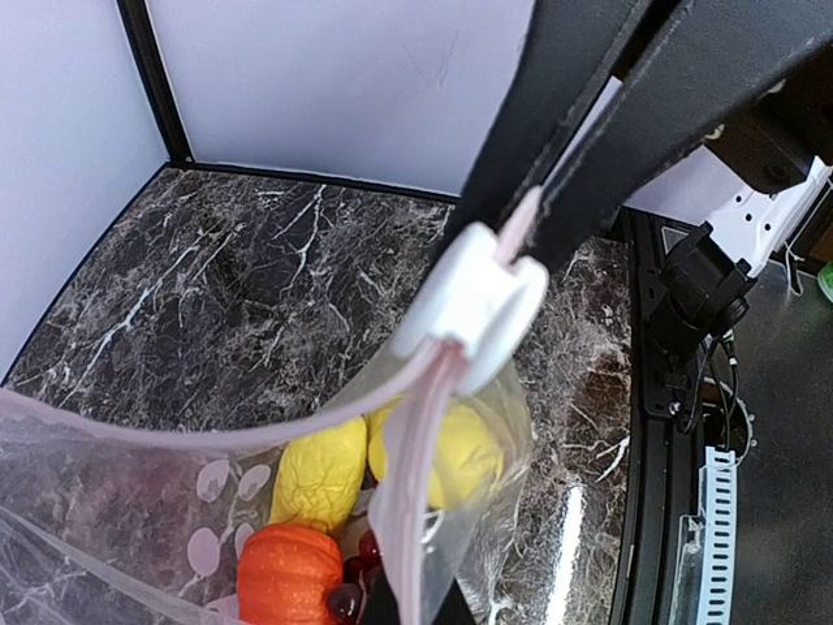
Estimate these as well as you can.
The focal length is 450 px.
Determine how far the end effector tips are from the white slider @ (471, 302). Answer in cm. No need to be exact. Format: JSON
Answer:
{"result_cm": 8}
